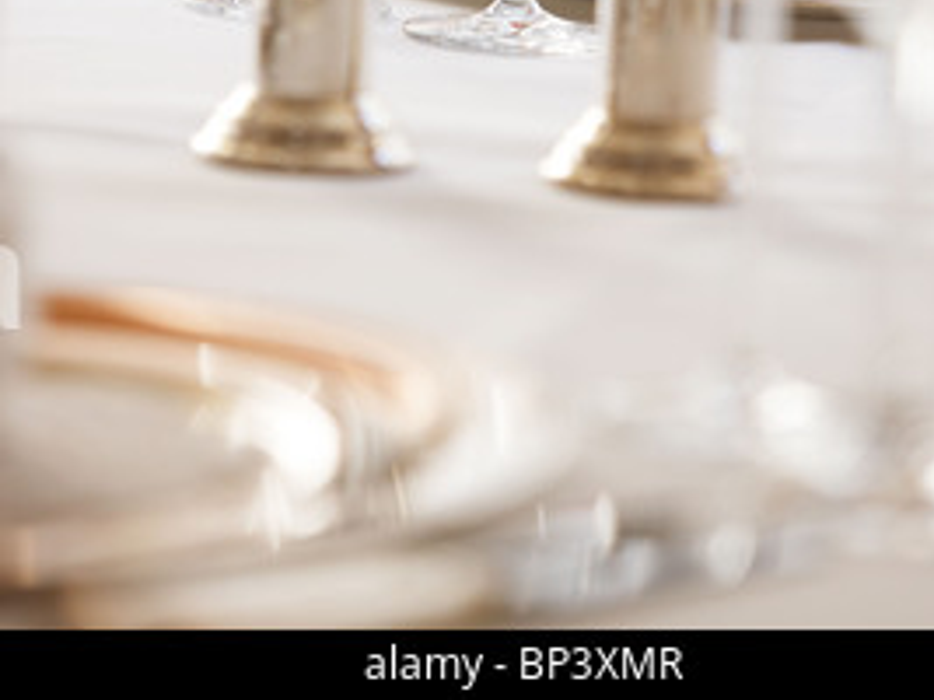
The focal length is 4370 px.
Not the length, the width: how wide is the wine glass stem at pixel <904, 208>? 0.7 centimeters
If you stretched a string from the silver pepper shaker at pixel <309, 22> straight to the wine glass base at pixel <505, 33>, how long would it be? 17.7 centimeters
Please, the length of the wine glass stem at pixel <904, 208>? 9.1 centimeters
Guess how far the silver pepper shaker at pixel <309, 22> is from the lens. 115.2 centimeters
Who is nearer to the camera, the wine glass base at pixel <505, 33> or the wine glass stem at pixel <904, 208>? The wine glass stem
